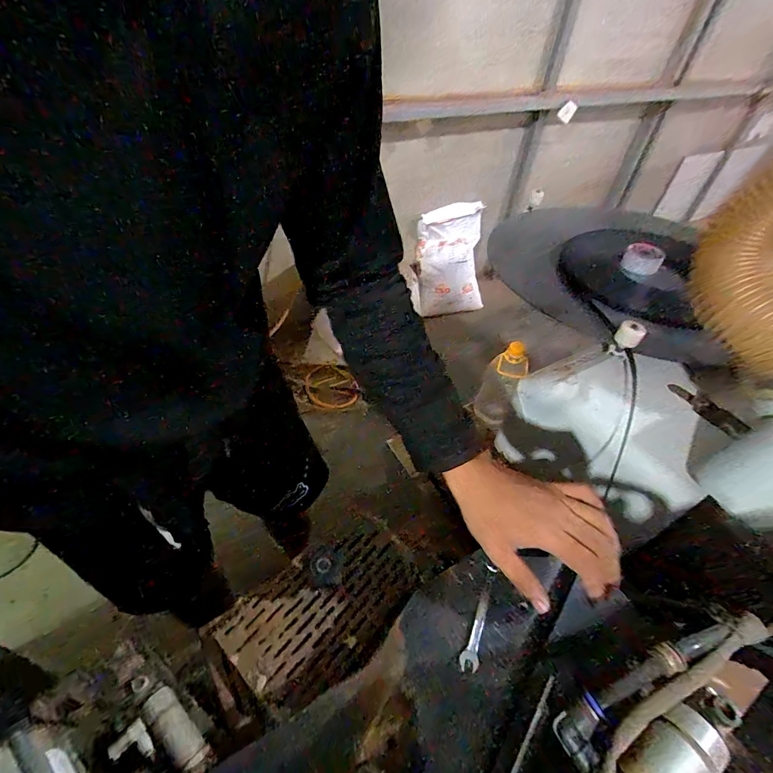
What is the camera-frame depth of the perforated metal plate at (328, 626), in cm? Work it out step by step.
Edges: (230, 690), (418, 567)
Actual span across the line of sight ≈ 26.2 cm
Span in the image = sqrt((418 - 230)^2 + (690 - 567)^2) = 225 px
Focal length ≈ 390 px
Depth = focal length * actual span / span in the image = 390 * 26.2 / 225 = 45.4 cm
